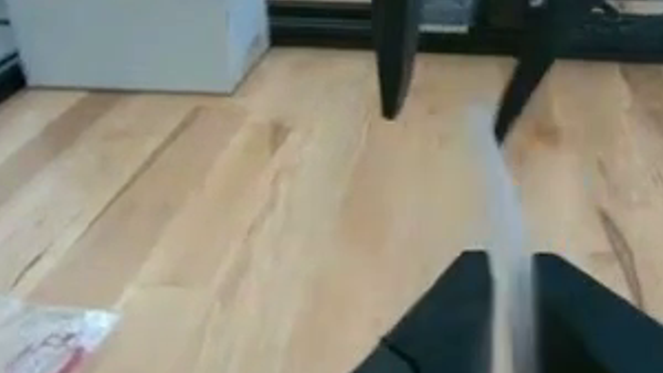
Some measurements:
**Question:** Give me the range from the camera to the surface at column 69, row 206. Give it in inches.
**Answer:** 17.0 inches.

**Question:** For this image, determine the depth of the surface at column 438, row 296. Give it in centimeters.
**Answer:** 8.7 centimeters.

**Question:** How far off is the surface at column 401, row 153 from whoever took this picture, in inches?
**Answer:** 18.1 inches.

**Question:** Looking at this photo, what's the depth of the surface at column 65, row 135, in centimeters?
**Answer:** 50.6 centimeters.

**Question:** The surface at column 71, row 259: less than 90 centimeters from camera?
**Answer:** Yep.

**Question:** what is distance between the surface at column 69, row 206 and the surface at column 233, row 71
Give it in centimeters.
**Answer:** 16.8 centimeters.

